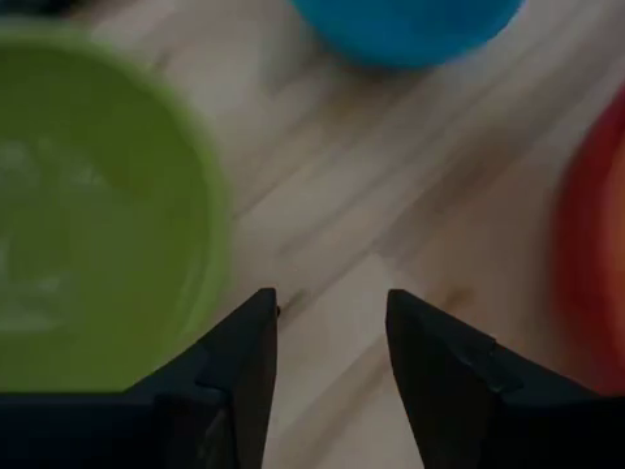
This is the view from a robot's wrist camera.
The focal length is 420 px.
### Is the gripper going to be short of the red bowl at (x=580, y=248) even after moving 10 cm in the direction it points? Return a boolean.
False

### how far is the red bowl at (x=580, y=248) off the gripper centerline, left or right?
It's 11.1 cm to the right.

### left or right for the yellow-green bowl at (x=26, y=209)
The answer is left.

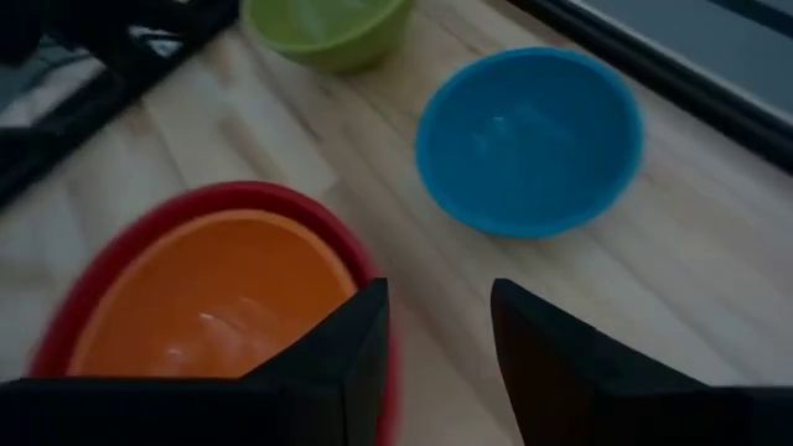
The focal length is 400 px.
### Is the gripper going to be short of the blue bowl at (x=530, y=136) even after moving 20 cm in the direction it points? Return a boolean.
True

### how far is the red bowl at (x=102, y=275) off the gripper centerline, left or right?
It's 23.4 cm to the left.

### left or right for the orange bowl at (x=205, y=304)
The answer is left.

